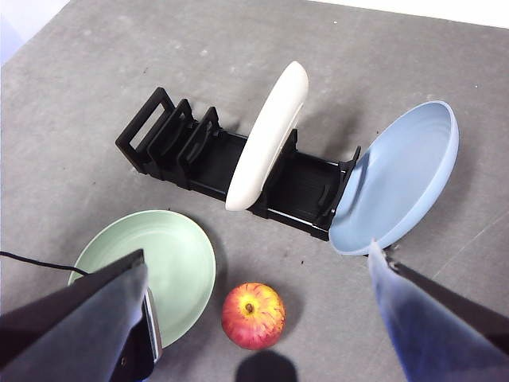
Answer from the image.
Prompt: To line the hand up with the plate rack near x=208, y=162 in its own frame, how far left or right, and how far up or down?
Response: Left 8.2 cm, then down 9.4 cm

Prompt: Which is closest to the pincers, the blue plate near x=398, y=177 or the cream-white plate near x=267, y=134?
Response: The cream-white plate

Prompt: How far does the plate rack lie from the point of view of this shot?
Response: 57.0 cm

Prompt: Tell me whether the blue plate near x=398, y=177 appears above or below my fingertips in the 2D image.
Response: Above

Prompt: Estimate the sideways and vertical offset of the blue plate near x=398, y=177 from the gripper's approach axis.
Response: Right 16.1 cm, then down 6.6 cm

